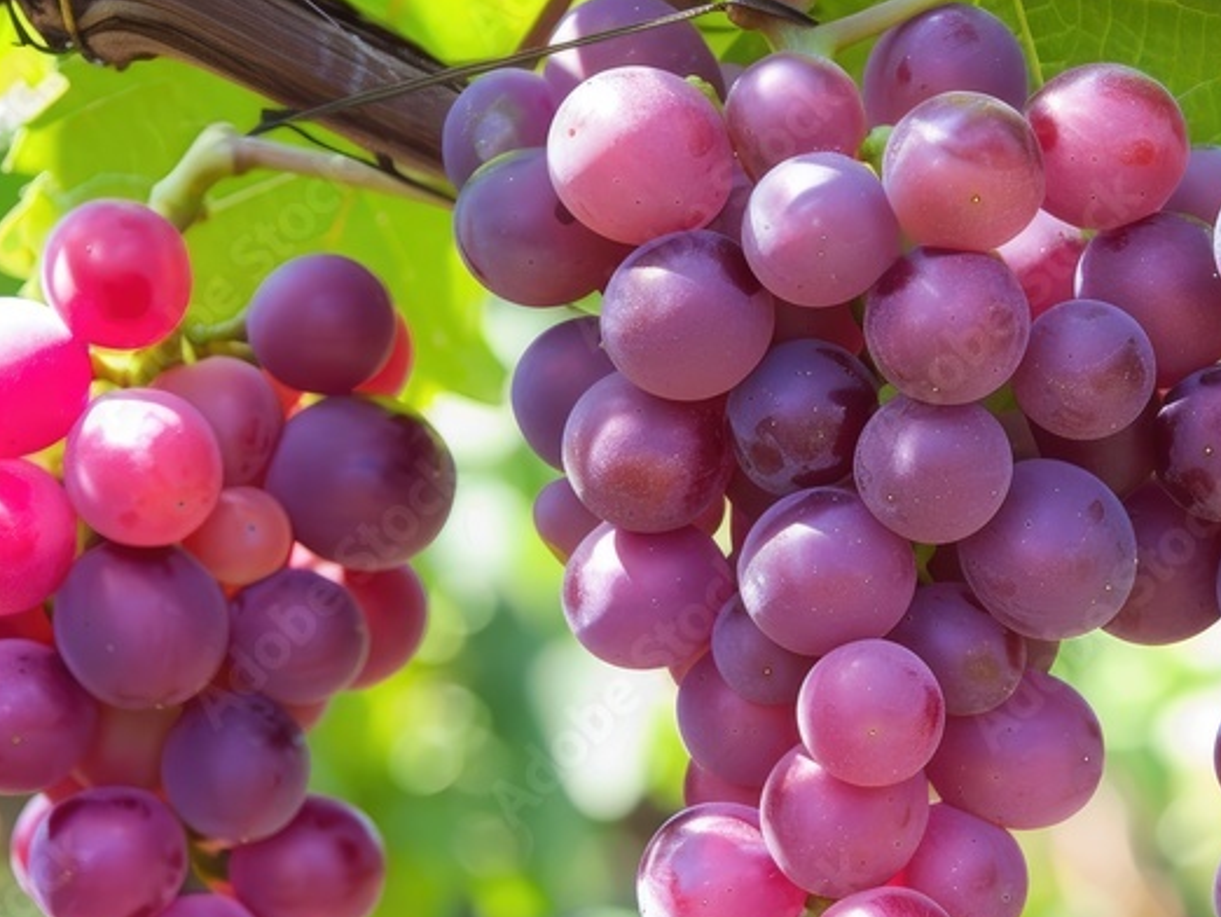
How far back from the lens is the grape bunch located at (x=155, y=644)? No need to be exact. Approximately 15 inches
